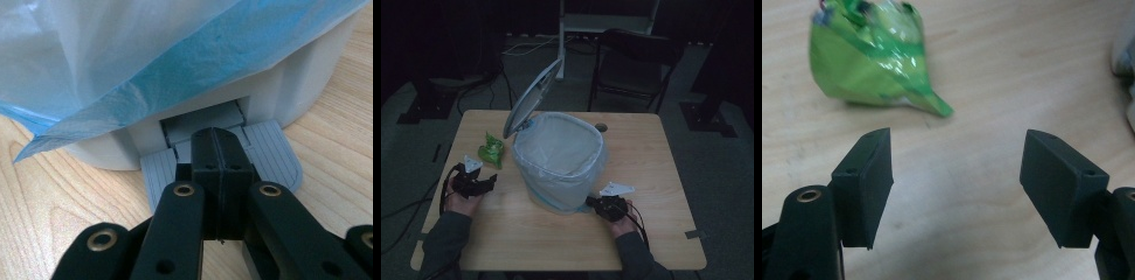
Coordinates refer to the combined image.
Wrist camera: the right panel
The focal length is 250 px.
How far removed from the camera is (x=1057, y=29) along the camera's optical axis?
0.229 meters

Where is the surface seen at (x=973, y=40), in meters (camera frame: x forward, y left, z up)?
(0.224, -0.022, 0.088)

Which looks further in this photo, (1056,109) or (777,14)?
(777,14)

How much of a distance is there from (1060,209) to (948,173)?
0.298ft

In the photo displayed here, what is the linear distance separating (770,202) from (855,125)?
0.072 metres

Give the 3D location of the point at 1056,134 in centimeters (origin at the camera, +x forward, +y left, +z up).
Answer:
(17.4, -7.2, 0.4)

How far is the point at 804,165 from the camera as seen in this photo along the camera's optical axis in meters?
0.164

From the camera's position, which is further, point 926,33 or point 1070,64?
point 926,33

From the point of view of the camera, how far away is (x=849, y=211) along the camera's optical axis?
67 mm

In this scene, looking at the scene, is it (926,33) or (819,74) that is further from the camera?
(926,33)

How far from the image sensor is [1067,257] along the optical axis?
13.6 centimetres

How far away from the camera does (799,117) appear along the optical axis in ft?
0.603

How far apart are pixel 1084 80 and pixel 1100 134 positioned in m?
0.048

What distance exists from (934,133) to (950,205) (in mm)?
51

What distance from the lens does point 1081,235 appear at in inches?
2.89

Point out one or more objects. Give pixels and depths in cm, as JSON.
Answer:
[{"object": "crumpled green wrapper", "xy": [868, 57], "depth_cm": 14.6}]

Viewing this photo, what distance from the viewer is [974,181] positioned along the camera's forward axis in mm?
157

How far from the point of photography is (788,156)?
16.7 centimetres
